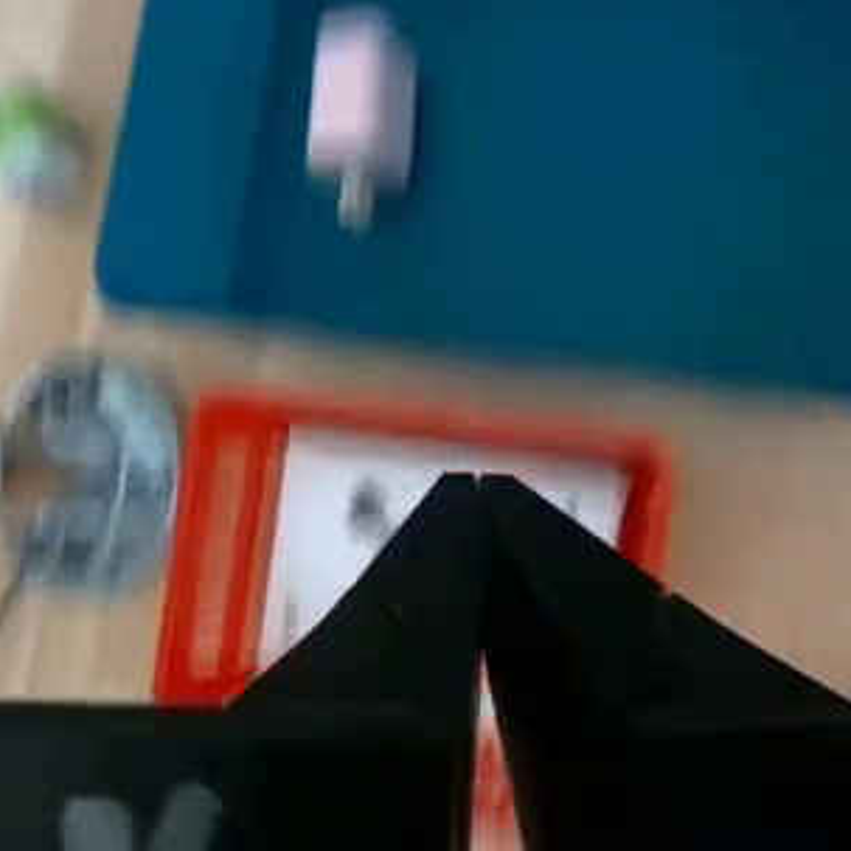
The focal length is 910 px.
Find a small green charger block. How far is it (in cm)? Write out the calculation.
Position in the image: (35, 158)
Endpoints: (22, 83), (43, 208)
Span in the image = √((43 - 22)² + (208 - 83)²) = 127 px
True span ≈ 5.4 cm
Depth = focal length × true span / span in the image = 910 × 5.4 / 127 = 38.7 cm
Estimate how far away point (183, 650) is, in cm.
29.9
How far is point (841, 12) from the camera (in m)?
0.29
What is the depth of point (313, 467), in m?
0.32
